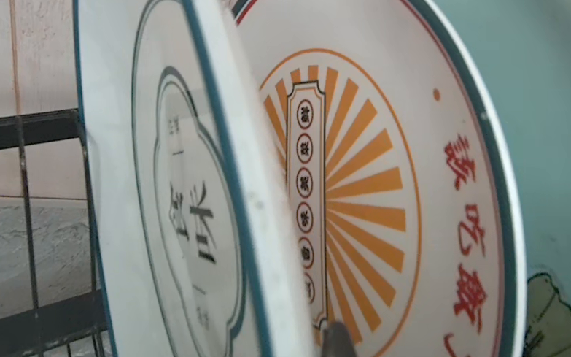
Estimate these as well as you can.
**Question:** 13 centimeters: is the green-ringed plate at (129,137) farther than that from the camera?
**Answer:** yes

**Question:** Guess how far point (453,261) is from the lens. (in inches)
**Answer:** 5.4

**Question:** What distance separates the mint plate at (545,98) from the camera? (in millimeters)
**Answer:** 130

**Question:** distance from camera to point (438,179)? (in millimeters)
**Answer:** 140

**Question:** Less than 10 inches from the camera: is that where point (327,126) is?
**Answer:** yes

